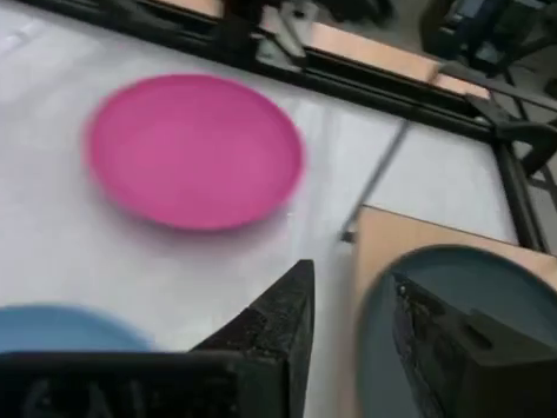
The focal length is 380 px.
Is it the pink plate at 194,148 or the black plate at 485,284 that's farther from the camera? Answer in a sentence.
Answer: In this photo, of the pink plate at 194,148 and the black plate at 485,284, the more distant one is the pink plate.
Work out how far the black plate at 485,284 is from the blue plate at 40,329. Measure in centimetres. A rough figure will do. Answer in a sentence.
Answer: The distance from the black plate at 485,284 to the blue plate at 40,329 is 29 cm.
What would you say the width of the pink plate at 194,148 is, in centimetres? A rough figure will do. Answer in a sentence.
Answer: The real-world width of the pink plate at 194,148 is close to 18 cm.
